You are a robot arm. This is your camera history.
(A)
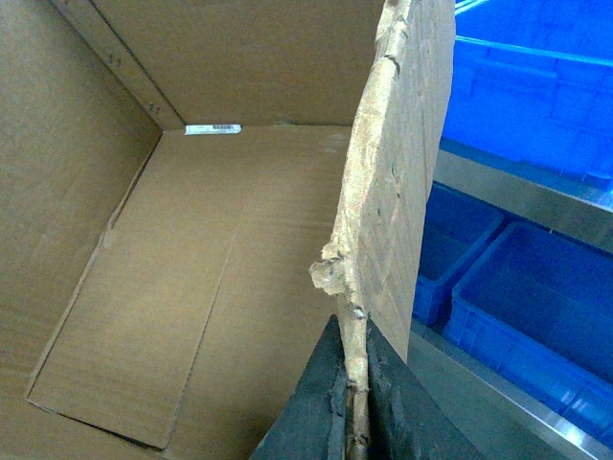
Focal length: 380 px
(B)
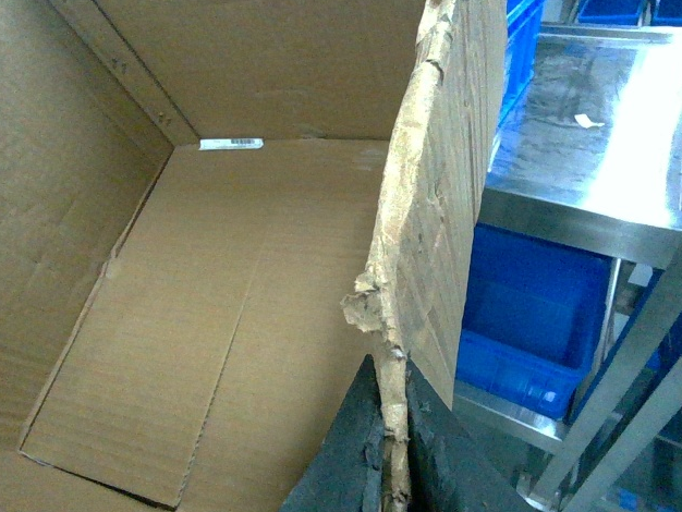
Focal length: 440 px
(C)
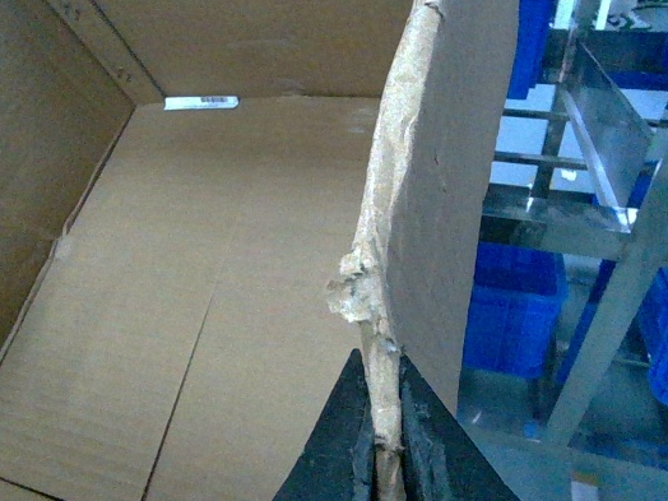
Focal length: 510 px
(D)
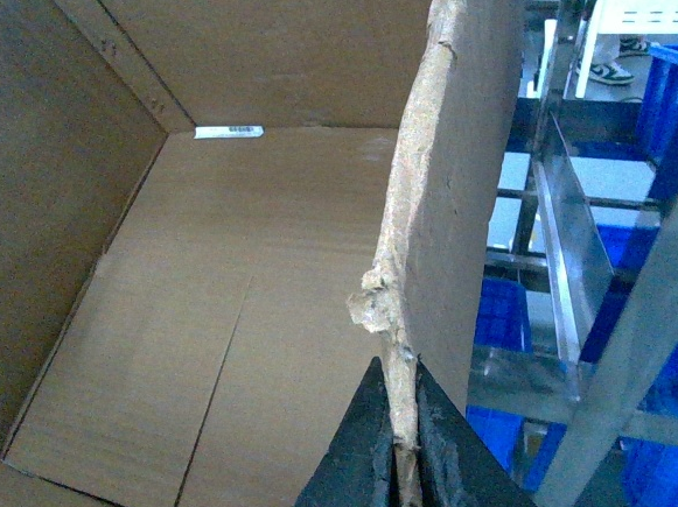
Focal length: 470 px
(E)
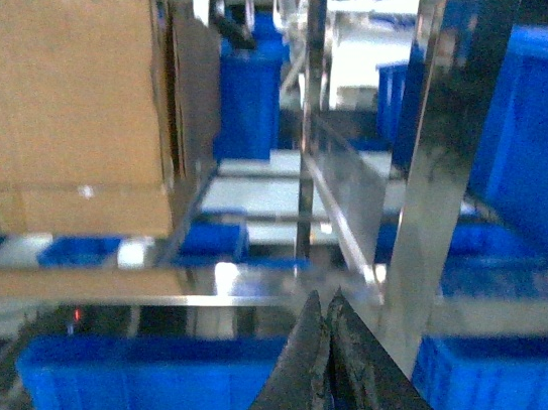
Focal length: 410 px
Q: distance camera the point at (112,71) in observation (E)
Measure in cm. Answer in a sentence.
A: From where the picture was taken, the point at (112,71) in observation (E) is about 32.0 centimeters away.
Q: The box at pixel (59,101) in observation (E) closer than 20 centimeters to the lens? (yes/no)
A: no
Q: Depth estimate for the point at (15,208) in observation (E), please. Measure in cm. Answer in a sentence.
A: The distance between the lens and the point at (15,208) in observation (E) is 35.3 centimeters.
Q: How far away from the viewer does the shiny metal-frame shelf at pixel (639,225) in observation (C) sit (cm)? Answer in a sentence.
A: The estimated depth of the shiny metal-frame shelf at pixel (639,225) in observation (C) from the camera is 45.6 centimeters.
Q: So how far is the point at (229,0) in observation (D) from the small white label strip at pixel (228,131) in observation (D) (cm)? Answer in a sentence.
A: The point at (229,0) in observation (D) and the small white label strip at pixel (228,131) in observation (D) sit about 13.3 centimeters from each other.
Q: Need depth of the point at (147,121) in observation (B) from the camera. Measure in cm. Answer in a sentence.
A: The point at (147,121) in observation (B) appears at a camera distance of 39.8 centimeters.
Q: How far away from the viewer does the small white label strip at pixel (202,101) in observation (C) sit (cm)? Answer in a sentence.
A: In camera coordinates, the small white label strip at pixel (202,101) in observation (C) has a depth of 41.5 centimeters.
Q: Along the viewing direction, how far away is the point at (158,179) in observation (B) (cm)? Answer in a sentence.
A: The estimated depth of the point at (158,179) in observation (B) from the camera is 41.3 centimeters.
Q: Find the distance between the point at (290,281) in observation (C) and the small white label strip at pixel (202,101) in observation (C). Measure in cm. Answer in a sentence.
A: The point at (290,281) in observation (C) and the small white label strip at pixel (202,101) in observation (C) sit about 18.9 centimeters from each other.
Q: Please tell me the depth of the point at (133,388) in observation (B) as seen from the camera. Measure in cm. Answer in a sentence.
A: By my estimate, the point at (133,388) in observation (B) is 31.0 centimeters from the camera.
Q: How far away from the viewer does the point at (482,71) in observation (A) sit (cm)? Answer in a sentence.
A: The point at (482,71) in observation (A) is at a depth of 50.6 centimeters.
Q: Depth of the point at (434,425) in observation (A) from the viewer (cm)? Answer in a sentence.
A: Relative to the camera, the point at (434,425) in observation (A) sits at a depth of 6.4 centimeters.
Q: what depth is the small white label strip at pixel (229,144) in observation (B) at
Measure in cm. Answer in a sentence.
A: The camera is separated from the small white label strip at pixel (229,144) in observation (B) by 40.9 centimeters.
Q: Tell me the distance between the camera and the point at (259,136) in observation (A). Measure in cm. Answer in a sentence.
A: The point at (259,136) in observation (A) appears at a camera distance of 39.2 centimeters.
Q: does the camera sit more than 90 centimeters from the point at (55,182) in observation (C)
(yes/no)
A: no
